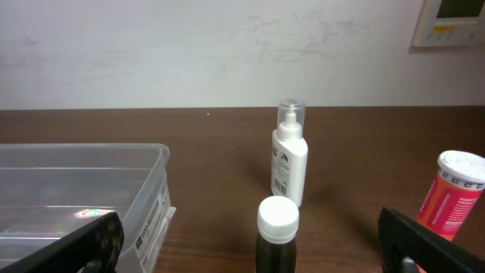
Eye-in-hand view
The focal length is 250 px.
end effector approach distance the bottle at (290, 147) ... 7.0 in.
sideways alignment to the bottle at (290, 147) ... 2.2 in to the right.
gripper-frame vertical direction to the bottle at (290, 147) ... Down.
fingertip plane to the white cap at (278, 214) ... 2.6 in.
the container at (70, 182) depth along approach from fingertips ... 7.6 in.
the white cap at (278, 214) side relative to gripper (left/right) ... Right.
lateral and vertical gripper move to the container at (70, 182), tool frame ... 8.9 in to the left and 4.7 in down.
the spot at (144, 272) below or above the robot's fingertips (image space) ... Below.
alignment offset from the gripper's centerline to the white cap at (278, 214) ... 1.1 in to the right and 2.1 in down.
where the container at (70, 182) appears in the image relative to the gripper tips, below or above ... Above.
